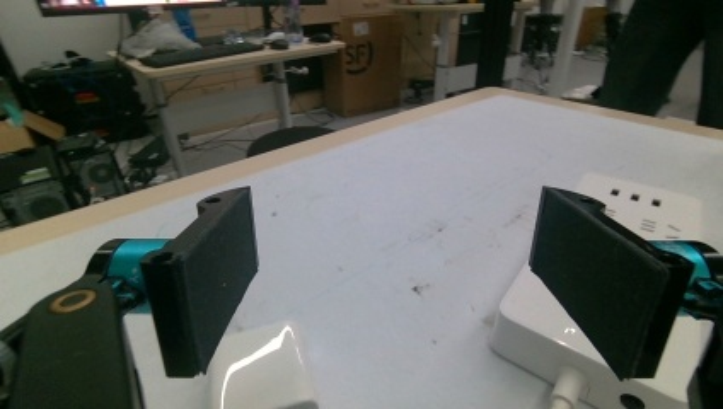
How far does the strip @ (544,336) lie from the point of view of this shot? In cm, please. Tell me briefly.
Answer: Relative to the camera, the strip @ (544,336) sits at a depth of 18.4 cm.
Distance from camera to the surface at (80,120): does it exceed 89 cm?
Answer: yes
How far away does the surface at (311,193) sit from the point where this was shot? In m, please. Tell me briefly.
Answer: Seen from the camera, the surface at (311,193) lies at a depth of 0.377 m.
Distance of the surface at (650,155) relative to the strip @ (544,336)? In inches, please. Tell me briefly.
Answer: A straight line from the strip @ (544,336) to the surface at (650,155) would be 14.8 in long.
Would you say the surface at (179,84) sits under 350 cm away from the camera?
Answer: yes
